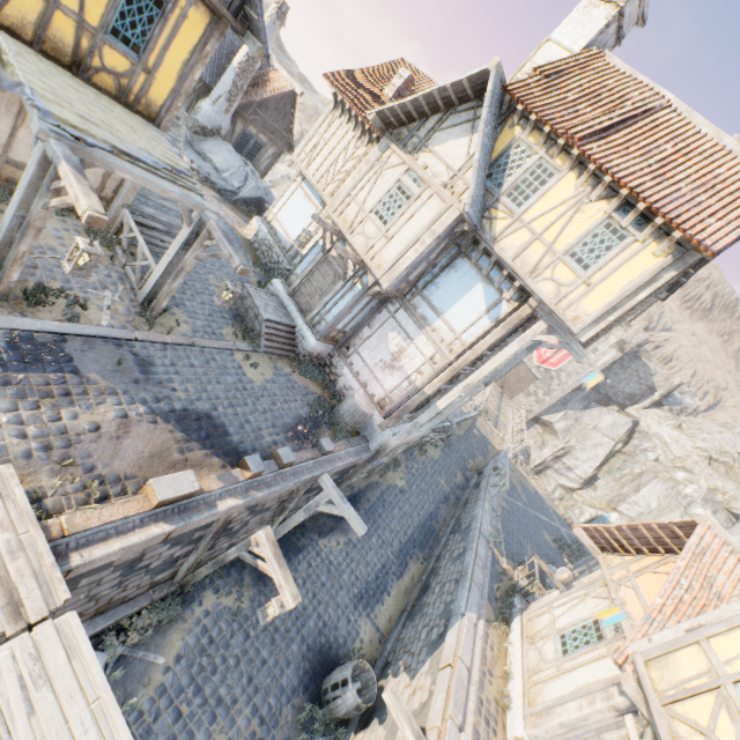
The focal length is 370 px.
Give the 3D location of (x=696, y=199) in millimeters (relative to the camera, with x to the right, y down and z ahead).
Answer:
(7766, -4055, 8797)

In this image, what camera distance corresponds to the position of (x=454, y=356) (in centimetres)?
1141

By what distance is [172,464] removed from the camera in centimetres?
689

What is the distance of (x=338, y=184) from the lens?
1416 cm

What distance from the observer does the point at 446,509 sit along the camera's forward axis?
58.8 ft

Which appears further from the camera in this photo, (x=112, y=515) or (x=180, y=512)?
(x=180, y=512)

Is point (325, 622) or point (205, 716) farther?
point (325, 622)

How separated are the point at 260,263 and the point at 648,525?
1633cm

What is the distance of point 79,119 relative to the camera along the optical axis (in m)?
6.32

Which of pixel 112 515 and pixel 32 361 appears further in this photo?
pixel 32 361

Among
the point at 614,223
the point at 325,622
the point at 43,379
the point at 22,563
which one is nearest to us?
the point at 22,563

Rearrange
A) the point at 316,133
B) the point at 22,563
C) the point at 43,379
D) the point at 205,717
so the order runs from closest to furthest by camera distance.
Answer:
the point at 22,563, the point at 43,379, the point at 205,717, the point at 316,133

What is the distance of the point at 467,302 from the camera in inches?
445

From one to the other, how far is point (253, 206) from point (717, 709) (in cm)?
2254

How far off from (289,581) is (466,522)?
36.2 ft

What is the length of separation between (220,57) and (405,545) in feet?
81.3

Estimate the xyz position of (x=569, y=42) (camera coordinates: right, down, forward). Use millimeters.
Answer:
(6064, -9967, 11250)

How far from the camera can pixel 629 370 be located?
41.6 metres

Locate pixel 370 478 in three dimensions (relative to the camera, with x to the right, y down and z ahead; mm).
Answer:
(25, 4645, 15898)

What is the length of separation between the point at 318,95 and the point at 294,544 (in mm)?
93195

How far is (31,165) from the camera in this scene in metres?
5.88

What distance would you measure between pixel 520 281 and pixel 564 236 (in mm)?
1488

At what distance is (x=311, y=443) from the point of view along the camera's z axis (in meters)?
10.4
